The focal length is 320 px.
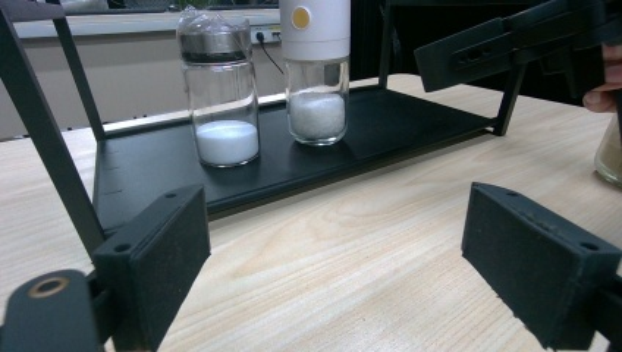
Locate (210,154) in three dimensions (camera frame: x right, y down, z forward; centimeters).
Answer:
(-8.4, -1.8, 26.8)

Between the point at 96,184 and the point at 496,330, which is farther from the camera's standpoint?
the point at 96,184

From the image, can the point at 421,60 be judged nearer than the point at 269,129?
Yes

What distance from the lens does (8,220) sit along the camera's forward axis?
229 millimetres

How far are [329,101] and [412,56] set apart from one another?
1270 millimetres

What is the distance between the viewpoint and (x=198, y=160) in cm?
28.5

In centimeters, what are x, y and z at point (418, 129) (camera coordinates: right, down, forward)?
(11.7, -5.0, 34.4)

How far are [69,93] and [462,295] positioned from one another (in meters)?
1.650

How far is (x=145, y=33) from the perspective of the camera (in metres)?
1.380

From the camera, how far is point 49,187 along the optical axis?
0.272 meters

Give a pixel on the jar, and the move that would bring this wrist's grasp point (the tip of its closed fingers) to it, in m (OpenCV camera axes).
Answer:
[220,94], offset (-0.078, -0.070, 0.130)

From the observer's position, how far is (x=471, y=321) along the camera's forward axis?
14.9 centimetres

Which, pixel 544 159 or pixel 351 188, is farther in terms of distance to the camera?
pixel 544 159

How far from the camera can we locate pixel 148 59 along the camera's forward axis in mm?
1423

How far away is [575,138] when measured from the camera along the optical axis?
34.2cm

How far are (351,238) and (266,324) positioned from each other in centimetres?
7.8

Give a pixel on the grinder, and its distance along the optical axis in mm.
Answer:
(316, 74), 267 mm

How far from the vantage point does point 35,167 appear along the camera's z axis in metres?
0.306

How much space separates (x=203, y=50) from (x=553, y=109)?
1.508 feet
